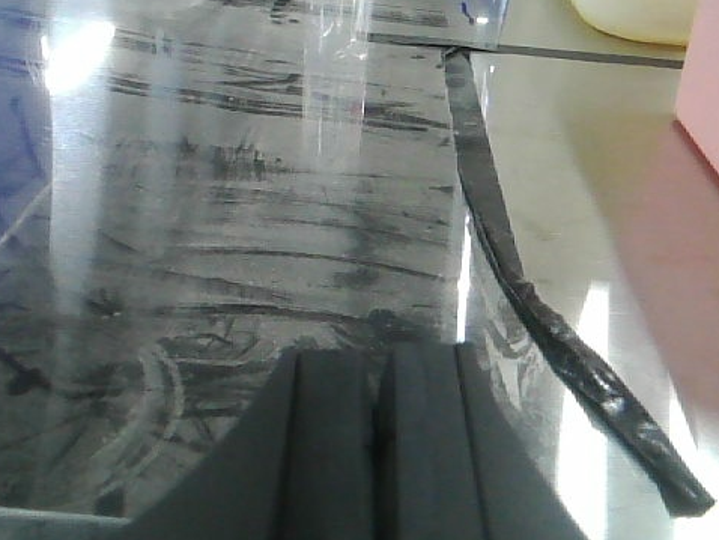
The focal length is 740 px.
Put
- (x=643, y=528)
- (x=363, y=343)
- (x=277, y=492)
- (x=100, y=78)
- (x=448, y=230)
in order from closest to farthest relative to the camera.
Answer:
(x=277, y=492) → (x=643, y=528) → (x=363, y=343) → (x=448, y=230) → (x=100, y=78)

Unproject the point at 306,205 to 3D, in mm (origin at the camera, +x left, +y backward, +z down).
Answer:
(20, -274, -24)

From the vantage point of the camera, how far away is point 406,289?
0.778 ft

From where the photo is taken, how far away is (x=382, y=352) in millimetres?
212

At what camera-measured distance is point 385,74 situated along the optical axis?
39.2 cm

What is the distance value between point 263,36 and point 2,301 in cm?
25.7

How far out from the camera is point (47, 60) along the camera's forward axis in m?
0.36

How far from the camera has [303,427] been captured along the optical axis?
0.09 meters

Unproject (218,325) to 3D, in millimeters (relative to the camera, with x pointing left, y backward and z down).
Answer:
(40, -215, 16)

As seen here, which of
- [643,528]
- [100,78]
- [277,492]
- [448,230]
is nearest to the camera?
[277,492]

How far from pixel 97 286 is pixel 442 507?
17.5cm

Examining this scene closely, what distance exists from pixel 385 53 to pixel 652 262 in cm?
22.0

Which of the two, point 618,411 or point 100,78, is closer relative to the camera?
point 618,411

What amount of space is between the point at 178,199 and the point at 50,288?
2.41 inches

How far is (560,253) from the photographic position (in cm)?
26.1

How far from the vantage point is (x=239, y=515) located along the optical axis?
72mm

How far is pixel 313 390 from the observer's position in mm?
94

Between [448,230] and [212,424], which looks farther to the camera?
[448,230]

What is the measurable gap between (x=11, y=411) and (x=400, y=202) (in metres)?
0.15

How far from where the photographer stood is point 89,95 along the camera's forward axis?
1.102 feet

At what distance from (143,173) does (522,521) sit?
0.785ft

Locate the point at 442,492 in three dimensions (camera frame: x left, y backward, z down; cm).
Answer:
(-0.8, -7.7, 2.2)

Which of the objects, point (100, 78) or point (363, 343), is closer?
point (363, 343)
